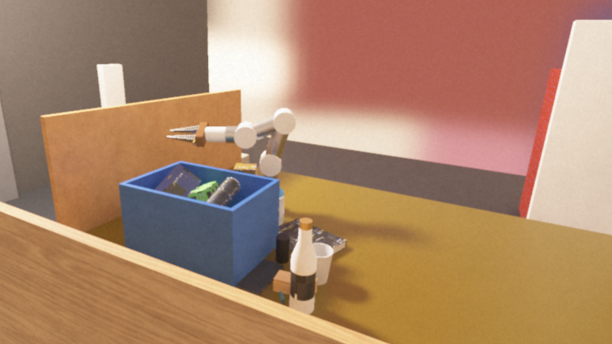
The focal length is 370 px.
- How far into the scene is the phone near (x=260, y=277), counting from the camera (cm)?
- 101.3 cm
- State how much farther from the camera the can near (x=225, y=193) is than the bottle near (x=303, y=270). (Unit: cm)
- 21.6 cm
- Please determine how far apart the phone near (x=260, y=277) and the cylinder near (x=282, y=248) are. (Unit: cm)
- 10.9 cm
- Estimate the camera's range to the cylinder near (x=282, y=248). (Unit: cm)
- 108.2 cm
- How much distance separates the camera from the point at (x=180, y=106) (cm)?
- 151.4 cm
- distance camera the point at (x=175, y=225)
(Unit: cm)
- 99.1 cm
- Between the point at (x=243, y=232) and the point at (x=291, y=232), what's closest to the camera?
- the point at (x=243, y=232)
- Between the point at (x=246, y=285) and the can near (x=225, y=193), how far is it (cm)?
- 26.4 cm
